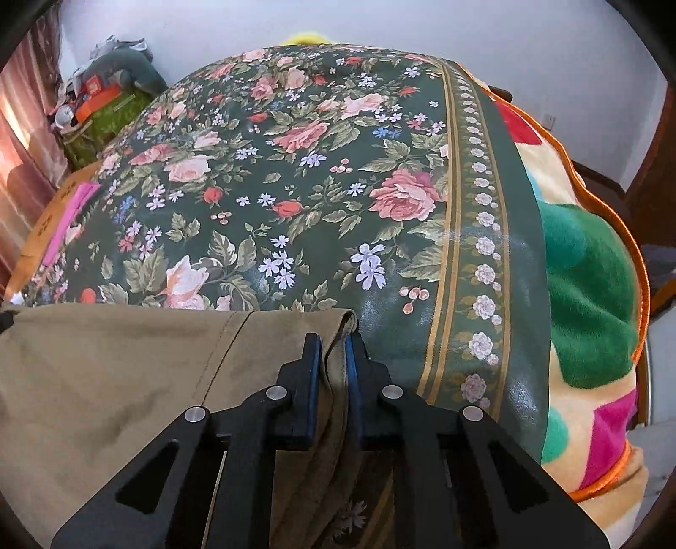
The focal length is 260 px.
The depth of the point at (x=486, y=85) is 29.4cm.
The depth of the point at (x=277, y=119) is 28.1cm.
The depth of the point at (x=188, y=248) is 15.5cm.
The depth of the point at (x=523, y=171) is 14.4cm.
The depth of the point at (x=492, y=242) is 12.0cm.
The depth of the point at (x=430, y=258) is 12.6cm.
